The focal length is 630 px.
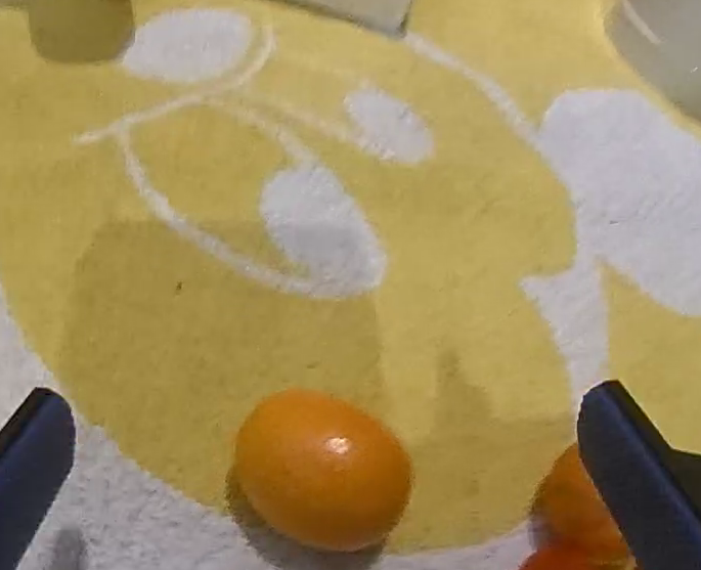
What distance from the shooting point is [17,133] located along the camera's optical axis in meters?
0.210

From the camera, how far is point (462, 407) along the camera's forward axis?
7.83 inches

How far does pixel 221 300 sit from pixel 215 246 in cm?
2.1

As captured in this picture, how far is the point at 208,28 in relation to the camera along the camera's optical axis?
0.914 feet

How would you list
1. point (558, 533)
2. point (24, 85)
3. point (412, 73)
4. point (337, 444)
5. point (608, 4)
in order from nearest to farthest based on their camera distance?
1. point (337, 444)
2. point (558, 533)
3. point (24, 85)
4. point (412, 73)
5. point (608, 4)

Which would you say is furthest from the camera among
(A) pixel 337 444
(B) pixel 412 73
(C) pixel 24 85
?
(B) pixel 412 73

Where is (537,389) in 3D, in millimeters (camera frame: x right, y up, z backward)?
(65, -37, -210)

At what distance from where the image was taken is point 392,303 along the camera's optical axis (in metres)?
0.216

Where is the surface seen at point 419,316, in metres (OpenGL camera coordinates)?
(0.024, -0.011, -0.216)

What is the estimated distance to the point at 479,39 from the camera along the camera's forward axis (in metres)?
0.337

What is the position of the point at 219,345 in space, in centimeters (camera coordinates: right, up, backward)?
(-4.0, -1.9, -19.0)

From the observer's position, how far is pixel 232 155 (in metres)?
0.232

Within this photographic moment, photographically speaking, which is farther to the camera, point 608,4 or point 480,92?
point 608,4

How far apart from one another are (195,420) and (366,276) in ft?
0.259

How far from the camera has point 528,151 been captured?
28.2 centimetres

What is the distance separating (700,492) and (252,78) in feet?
0.780

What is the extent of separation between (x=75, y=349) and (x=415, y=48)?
0.229 m

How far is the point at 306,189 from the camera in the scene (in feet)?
0.761

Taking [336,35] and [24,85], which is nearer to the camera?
[24,85]

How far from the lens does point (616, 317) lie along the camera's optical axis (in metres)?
0.238

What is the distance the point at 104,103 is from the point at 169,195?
0.055 meters

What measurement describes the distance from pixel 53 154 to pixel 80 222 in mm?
34

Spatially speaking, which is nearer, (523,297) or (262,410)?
(262,410)
